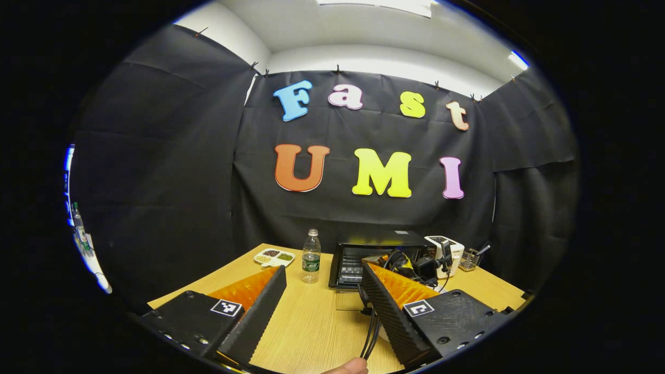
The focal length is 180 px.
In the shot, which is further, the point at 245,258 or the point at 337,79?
the point at 337,79

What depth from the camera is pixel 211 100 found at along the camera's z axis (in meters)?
0.620

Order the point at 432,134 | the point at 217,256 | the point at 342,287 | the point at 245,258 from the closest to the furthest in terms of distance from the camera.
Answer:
1. the point at 342,287
2. the point at 245,258
3. the point at 217,256
4. the point at 432,134

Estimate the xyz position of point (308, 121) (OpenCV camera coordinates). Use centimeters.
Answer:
(-13.9, -44.1, 95.2)

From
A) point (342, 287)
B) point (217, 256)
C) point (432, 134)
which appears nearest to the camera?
point (342, 287)

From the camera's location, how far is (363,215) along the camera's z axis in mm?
893

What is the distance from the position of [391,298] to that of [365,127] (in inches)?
39.77

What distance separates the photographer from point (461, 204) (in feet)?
2.722

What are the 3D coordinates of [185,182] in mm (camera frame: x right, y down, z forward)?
(-673, -35, 576)

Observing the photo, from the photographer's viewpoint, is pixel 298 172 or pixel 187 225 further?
pixel 298 172

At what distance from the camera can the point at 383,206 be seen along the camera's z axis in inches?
35.31

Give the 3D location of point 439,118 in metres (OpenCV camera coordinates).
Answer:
(0.722, -0.527, 0.907)

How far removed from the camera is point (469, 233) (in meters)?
0.799

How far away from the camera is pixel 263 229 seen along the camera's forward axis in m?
0.909

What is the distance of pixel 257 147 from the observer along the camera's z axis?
91.1 centimetres

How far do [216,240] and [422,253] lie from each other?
0.959 meters

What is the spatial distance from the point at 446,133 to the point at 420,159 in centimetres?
29.5

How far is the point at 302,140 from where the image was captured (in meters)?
0.946

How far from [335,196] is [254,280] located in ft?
2.678

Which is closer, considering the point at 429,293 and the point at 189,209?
the point at 429,293

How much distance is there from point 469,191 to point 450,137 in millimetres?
410

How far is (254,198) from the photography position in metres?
0.894

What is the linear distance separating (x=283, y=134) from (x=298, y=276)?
84.2cm
